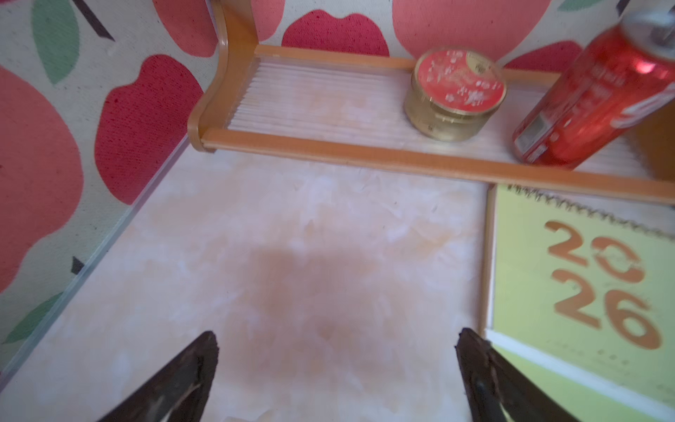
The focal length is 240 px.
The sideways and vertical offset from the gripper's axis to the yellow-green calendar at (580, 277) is 19.2 centimetres to the right and 4.0 centimetres down.
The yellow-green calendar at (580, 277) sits 21.0 centimetres from the gripper's fingertips.
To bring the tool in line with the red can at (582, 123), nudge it right.
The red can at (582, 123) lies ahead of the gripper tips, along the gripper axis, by 13.9 centimetres.
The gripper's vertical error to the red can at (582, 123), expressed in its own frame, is 5.7 centimetres up.
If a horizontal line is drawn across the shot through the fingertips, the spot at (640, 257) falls above it.
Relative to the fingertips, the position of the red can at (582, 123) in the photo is higher.
